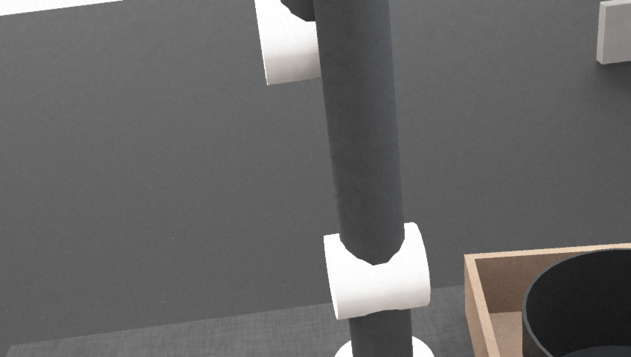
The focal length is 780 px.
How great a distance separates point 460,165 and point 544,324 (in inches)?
69.38

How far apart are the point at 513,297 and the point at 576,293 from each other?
0.329 ft

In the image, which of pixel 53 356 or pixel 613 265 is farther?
pixel 53 356

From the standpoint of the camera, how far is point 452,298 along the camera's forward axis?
0.875 metres

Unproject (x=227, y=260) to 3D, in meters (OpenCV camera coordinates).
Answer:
(-0.240, 0.224, 2.117)

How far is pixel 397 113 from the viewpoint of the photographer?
113.53 inches

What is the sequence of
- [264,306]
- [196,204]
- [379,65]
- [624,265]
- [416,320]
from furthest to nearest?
[196,204] → [264,306] → [416,320] → [624,265] → [379,65]

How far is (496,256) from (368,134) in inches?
10.70

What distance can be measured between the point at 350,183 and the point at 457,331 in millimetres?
278

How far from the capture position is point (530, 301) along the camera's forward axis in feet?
2.263

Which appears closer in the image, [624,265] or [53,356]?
[624,265]

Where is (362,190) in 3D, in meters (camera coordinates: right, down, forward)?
(0.038, 0.010, 0.630)

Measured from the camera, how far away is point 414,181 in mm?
2405

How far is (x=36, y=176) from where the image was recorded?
2728 millimetres

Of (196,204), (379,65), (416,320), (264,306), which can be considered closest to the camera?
(379,65)

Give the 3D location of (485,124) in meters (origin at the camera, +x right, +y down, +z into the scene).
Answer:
(0.593, -0.188, 2.716)

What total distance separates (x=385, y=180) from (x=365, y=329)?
0.149 m

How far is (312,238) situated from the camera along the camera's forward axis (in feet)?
7.127

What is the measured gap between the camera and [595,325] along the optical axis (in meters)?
0.759

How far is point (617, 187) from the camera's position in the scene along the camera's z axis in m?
2.244

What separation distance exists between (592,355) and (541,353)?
0.175 metres

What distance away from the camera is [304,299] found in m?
1.924
